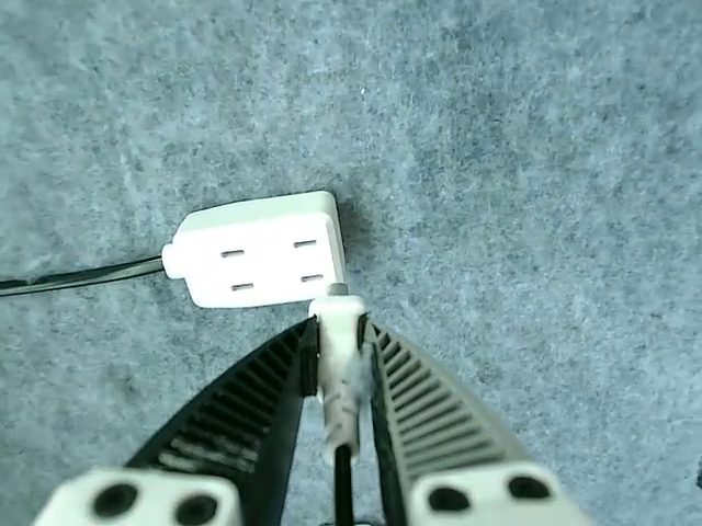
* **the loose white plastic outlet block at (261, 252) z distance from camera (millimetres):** 147
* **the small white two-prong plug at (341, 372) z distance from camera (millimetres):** 121
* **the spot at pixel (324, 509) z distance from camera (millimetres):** 230
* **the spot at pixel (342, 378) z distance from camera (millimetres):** 120
